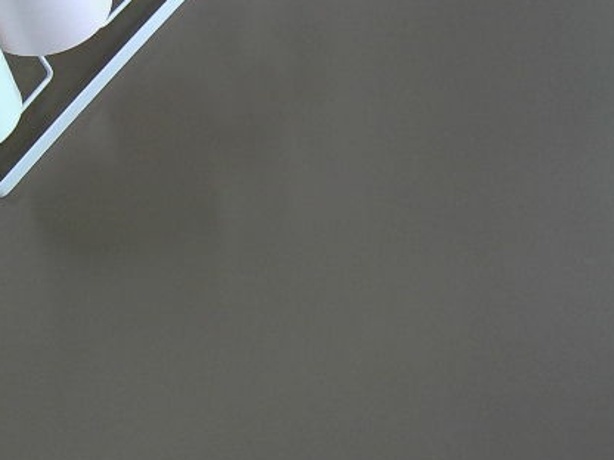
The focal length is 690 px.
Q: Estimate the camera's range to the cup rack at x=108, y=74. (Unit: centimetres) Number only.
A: 44.8
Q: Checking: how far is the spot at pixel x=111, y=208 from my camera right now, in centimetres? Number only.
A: 43.0
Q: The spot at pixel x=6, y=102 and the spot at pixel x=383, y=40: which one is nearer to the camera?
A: spot at pixel x=6, y=102
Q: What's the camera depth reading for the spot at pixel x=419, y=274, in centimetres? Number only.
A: 41.2
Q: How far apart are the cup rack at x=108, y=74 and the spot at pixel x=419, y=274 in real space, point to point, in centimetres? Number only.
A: 23.9
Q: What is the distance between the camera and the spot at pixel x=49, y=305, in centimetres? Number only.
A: 41.8
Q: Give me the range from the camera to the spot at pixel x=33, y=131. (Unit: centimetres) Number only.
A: 44.1
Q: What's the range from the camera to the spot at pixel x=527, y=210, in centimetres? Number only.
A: 41.8
